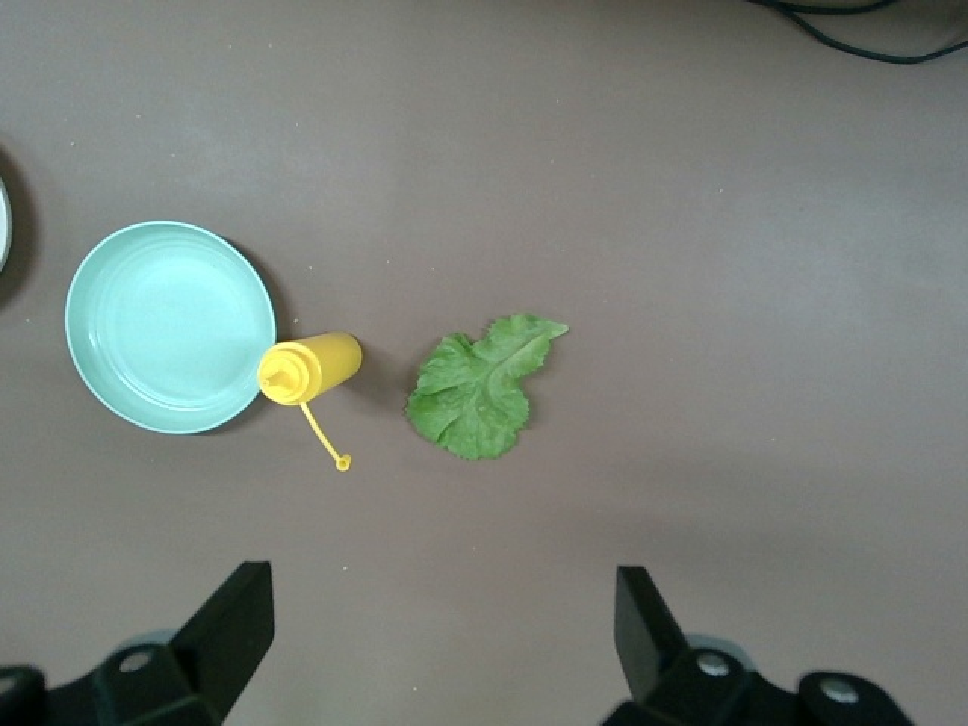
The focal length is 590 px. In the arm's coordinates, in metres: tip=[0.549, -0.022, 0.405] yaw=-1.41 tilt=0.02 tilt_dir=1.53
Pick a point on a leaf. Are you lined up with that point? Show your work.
Leaf: at (469, 407)
Where the gripper would land: (482, 382)
Gap right in the picture ~ -0.013 m
Gap up in the picture ~ -0.024 m
Picture right, in the arm's axes = (cos(yaw), sin(yaw)) = (cos(-1.41), sin(-1.41)) = (0.160, -0.987)
Picture up, in the arm's axes = (-sin(yaw), cos(yaw)) = (0.987, 0.160)
Move = gap right * picture right + gap up * picture up = -0.013 * (0.160, -0.987) + (-0.024) * (0.987, 0.160) = (-0.026, 0.009) m
Target = tip + move = (0.549, -0.022) + (-0.026, 0.009) = (0.523, -0.013) m
Distance to move = sqrt((-0.026)**2 + 0.009**2) = 0.028 m
Lined up (within 0.02 m)? 0.028 >= 0.02, so no
